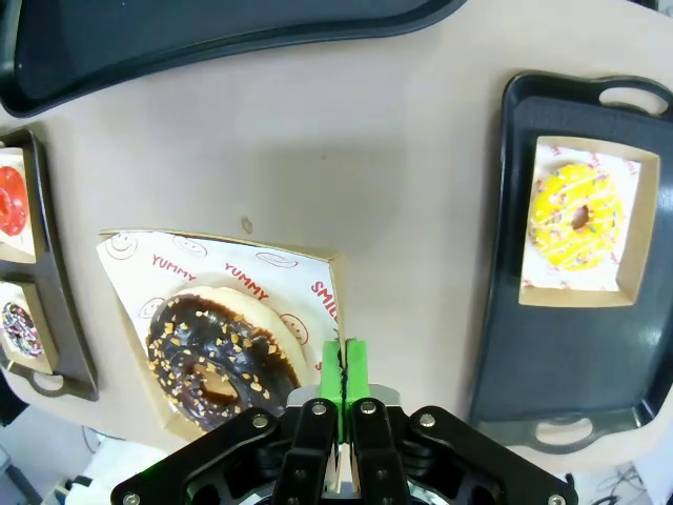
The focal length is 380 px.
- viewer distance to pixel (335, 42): 28.7 cm.
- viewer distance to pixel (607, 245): 27.4 cm.
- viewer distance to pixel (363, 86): 29.8 cm.
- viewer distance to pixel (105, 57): 30.7 cm.
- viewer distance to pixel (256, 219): 35.1 cm.
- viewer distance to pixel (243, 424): 9.9 cm.
